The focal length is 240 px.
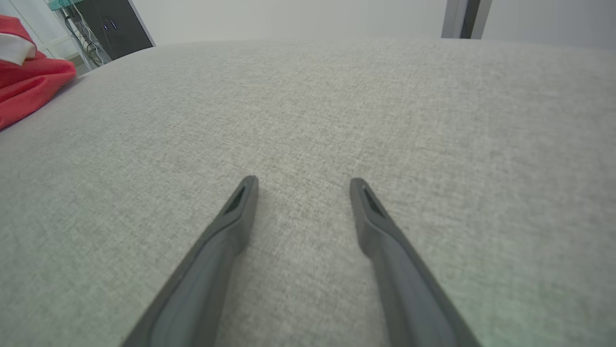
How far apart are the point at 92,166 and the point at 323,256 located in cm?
16.0

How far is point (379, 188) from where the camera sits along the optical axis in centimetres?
9.3

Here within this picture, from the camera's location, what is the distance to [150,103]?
0.670 feet

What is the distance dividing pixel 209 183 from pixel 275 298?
65mm

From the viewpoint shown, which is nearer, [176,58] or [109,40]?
[176,58]

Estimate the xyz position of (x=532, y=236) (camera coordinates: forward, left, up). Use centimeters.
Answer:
(6.9, -6.9, -2.0)

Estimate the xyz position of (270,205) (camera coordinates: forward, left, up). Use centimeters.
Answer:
(9.7, 1.5, -1.4)

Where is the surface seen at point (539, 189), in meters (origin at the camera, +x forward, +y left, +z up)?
(0.080, -0.082, -0.006)

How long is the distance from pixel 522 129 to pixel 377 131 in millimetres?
63

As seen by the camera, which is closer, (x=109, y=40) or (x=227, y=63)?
(x=227, y=63)

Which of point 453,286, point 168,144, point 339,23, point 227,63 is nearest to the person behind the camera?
point 453,286

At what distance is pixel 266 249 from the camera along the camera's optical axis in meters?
0.08

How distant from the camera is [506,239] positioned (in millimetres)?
71

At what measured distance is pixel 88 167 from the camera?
0.14 m

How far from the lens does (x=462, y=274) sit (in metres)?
0.07

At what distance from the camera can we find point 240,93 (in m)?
0.18

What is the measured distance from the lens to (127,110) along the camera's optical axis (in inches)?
7.97

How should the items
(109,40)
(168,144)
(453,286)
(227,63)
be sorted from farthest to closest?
(109,40) → (227,63) → (168,144) → (453,286)

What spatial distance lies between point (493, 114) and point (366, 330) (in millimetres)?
114

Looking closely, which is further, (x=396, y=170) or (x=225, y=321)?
(x=396, y=170)

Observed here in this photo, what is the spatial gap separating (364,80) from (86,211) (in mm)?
179

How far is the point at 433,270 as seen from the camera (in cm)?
6.9

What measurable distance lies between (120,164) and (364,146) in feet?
0.47
